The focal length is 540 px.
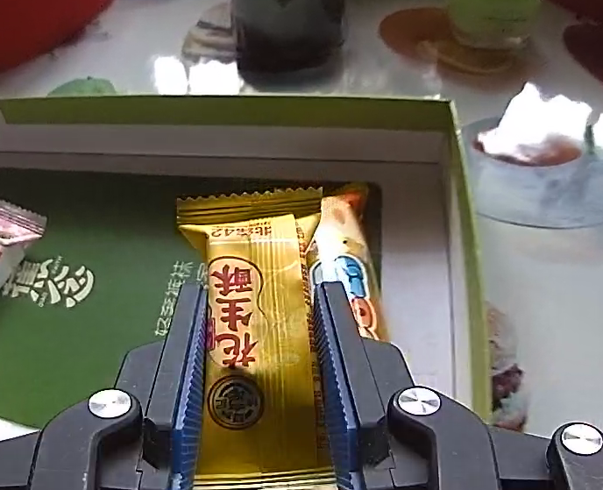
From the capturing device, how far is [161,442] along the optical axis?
0.258ft

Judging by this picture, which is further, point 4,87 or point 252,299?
point 4,87

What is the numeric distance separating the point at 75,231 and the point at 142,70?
11.6 centimetres

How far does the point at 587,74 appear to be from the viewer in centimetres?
26.3

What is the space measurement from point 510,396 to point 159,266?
13.6cm

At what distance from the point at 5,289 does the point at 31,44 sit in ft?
0.60

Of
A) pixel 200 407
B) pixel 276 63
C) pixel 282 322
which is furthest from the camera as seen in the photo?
pixel 276 63

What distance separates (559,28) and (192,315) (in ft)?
0.97

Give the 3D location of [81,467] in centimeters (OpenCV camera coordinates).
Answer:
(-3.0, 3.3, 6.8)

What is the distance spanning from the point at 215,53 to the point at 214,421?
235 millimetres

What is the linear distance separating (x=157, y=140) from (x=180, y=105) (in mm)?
23

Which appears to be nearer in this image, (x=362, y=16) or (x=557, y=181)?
(x=557, y=181)

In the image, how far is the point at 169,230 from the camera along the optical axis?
0.700 feet

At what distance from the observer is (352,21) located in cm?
30.3

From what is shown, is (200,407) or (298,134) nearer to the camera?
(200,407)

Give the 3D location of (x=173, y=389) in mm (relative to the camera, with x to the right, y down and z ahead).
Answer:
(-21, 25, 87)

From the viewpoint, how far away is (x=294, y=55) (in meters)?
0.28

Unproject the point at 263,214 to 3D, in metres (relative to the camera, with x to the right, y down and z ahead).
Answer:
(-0.010, -0.008, 0.140)

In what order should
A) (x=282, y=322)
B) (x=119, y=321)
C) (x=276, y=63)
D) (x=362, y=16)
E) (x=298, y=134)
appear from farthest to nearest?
(x=362, y=16) → (x=276, y=63) → (x=298, y=134) → (x=119, y=321) → (x=282, y=322)

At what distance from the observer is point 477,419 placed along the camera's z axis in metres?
0.08

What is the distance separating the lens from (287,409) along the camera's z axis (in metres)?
0.11

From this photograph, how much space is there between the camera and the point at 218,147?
22.8cm

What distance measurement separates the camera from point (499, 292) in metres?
0.19
